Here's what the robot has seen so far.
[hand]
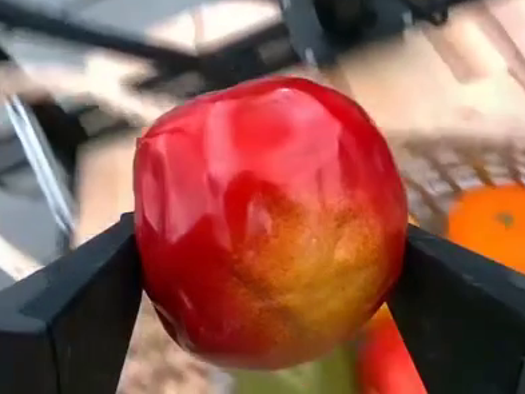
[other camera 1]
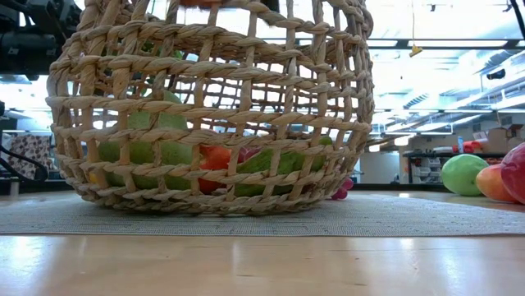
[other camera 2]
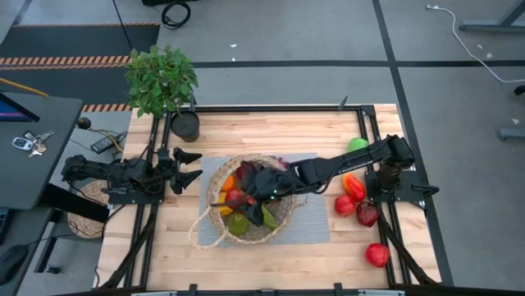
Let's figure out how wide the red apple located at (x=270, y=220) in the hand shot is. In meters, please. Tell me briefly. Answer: Just about 0.055 m.
